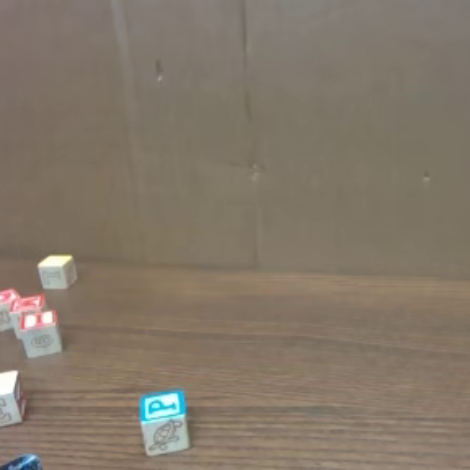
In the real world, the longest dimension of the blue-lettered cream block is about 4.3 cm.
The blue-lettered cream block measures 2.8 cm across.
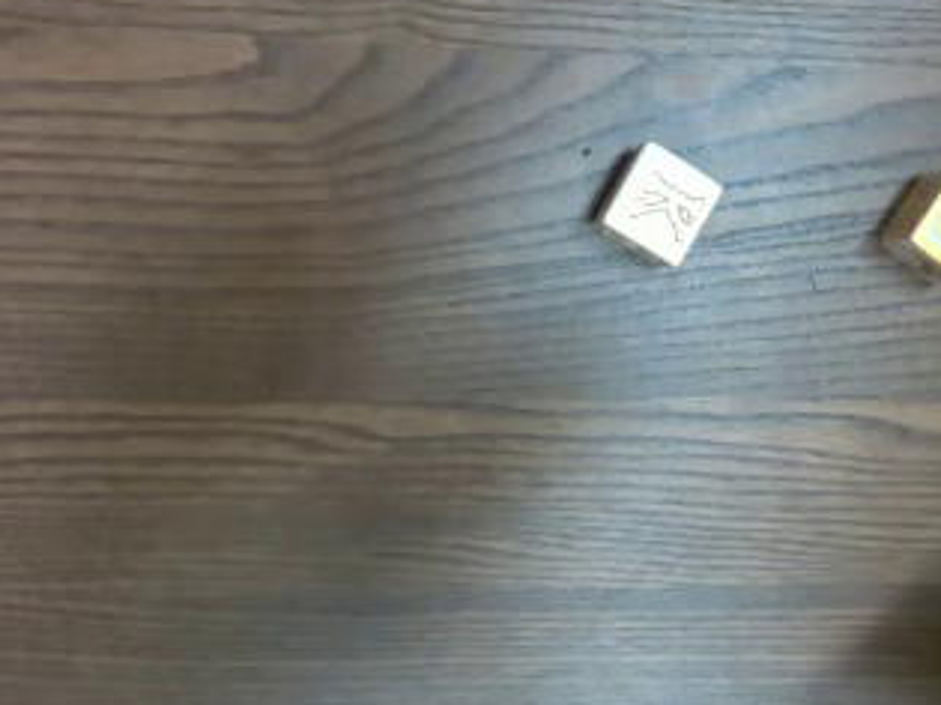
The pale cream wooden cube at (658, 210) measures 2.9 cm across.
